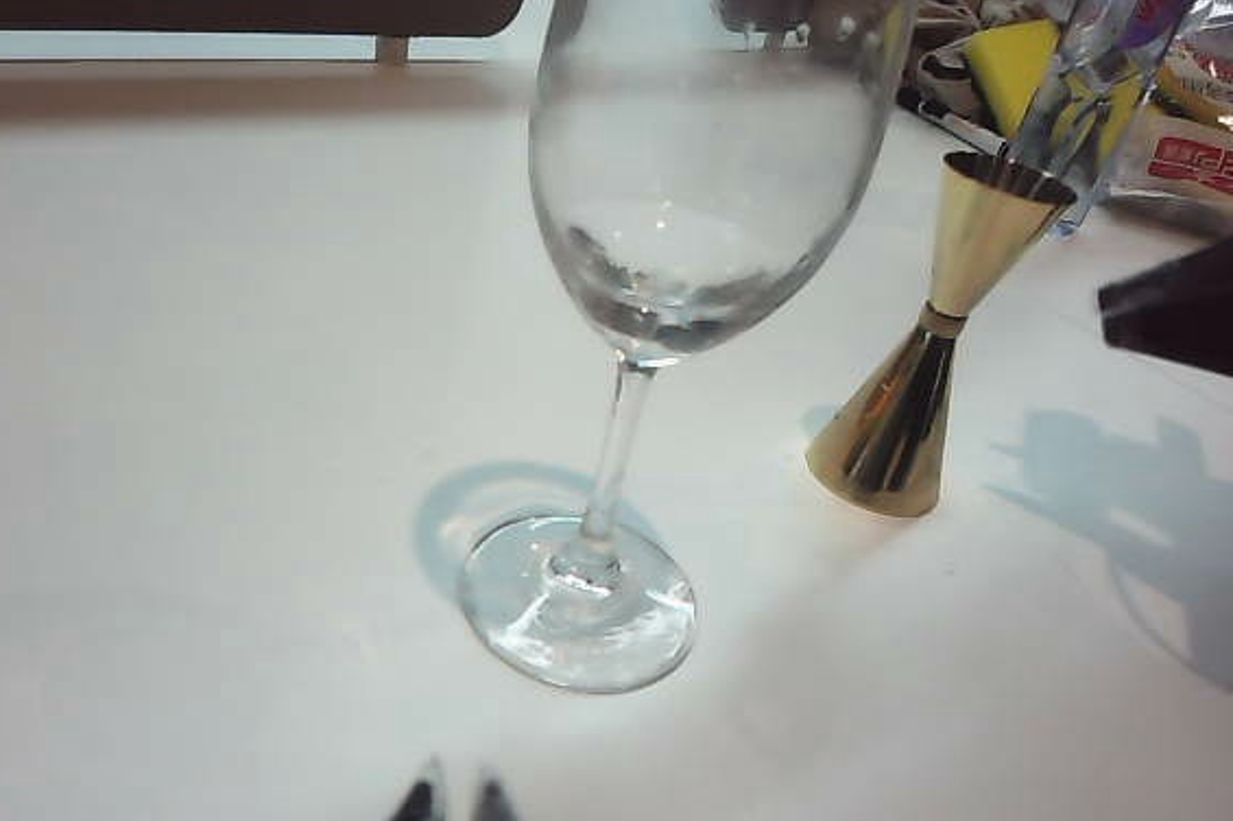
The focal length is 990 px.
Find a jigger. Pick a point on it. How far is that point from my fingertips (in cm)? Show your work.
Where the fingertips would meet: at (456, 819), depth ≈ 9.5 cm
Jigger: at (876, 453), depth ≈ 36.7 cm
Forward = object depth - fingertip depth = 36.7 - 9.5 = 27.2 cm
Right of the fingertips ≈ 12.9 cm
Down from the fingertips ≈ -2.6 cm
Straight-line distance = √(forward² + right² + down²) = √(27.2² + 12.9² + (-2.6)²) = 30.2 cm
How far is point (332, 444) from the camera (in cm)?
35.0
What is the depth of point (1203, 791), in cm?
28.6
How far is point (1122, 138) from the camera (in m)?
0.637
